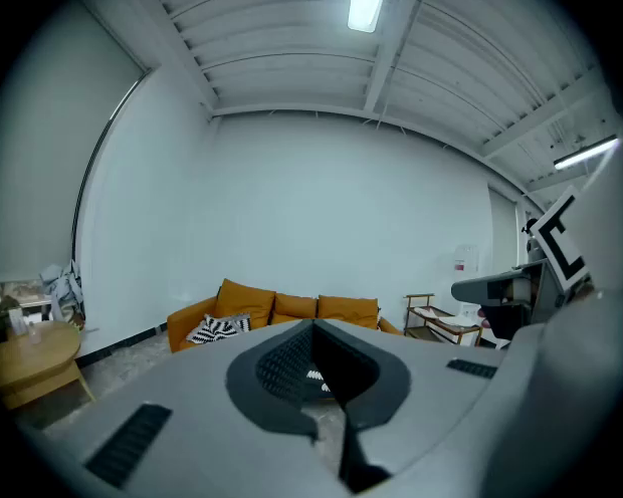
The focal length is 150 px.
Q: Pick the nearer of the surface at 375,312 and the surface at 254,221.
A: the surface at 375,312
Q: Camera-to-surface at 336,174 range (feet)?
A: approximately 4.9 ft
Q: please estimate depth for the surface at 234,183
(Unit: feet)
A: approximately 4.9 ft
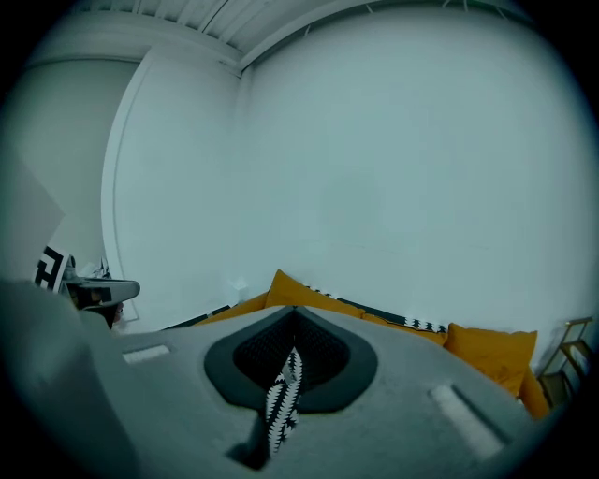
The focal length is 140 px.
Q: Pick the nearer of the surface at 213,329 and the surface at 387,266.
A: the surface at 213,329
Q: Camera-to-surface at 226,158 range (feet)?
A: approximately 3.8 ft
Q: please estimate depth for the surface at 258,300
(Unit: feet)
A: approximately 2.8 ft
